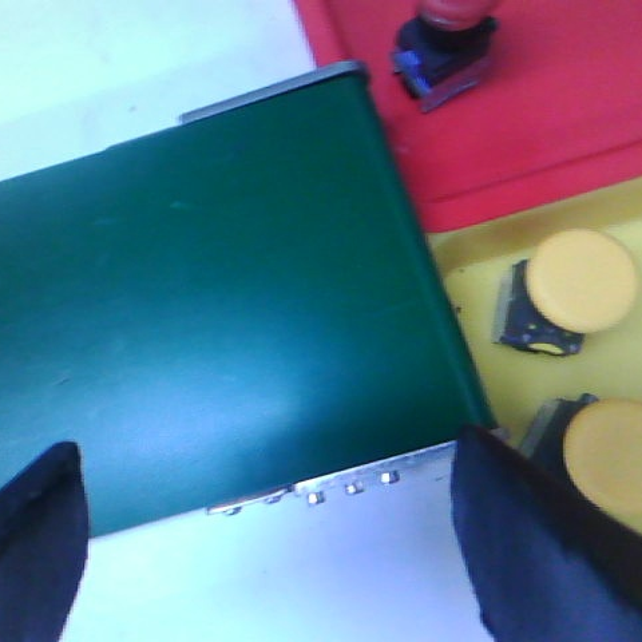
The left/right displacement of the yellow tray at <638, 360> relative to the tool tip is 16.6 cm right.
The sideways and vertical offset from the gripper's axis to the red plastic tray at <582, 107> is 15.3 cm right and 4.7 cm up.
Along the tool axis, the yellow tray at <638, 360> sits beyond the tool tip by 17.7 cm.
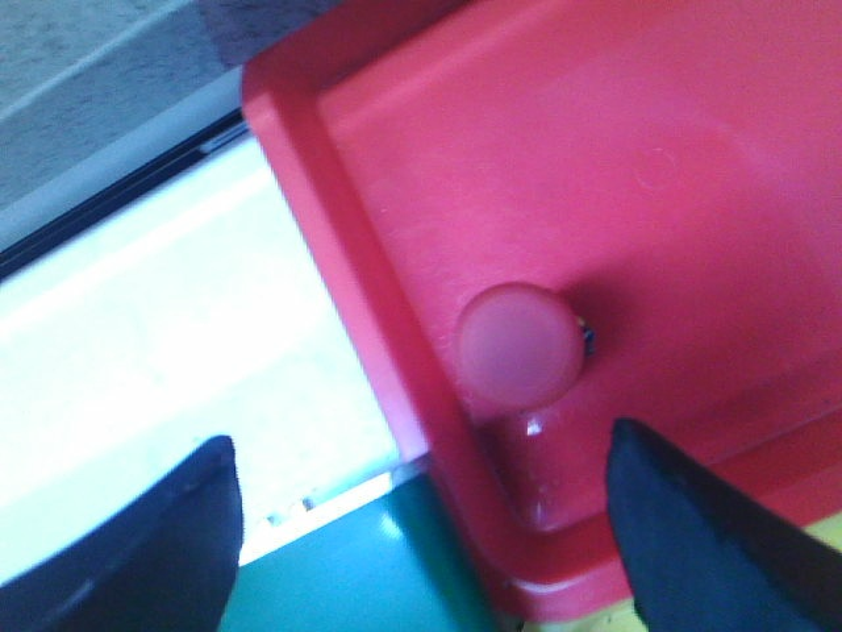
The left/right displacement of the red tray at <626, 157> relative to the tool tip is 8.0 cm right.
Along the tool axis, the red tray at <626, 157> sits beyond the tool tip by 16.7 cm.
